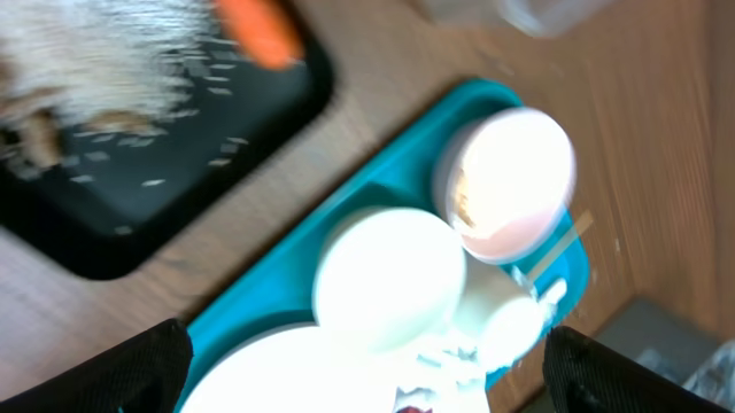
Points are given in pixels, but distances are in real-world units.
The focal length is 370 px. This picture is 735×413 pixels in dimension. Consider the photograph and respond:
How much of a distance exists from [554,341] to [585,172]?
13.98 inches

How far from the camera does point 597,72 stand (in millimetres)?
350

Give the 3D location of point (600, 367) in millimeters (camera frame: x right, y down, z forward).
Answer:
(46, 32, 74)

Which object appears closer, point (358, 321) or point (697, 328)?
point (358, 321)

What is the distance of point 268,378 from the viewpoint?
0.307m

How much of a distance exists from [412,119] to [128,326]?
253 millimetres

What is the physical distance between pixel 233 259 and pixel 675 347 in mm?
519

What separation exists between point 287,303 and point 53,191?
0.550 feet

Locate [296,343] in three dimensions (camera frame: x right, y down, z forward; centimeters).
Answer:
(-5.9, 11.2, 30.6)

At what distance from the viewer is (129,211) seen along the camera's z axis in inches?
9.11

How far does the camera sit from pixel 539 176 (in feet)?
1.008

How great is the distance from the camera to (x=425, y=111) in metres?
0.292

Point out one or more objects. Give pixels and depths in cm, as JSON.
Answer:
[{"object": "teal tray", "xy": [270, 310], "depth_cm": 29.3}]

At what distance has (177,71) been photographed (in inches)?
8.53

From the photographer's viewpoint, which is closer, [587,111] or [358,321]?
[358,321]

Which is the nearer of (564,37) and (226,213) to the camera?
(226,213)

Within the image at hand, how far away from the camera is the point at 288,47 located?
8.28 inches

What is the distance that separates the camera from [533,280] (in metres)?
0.391
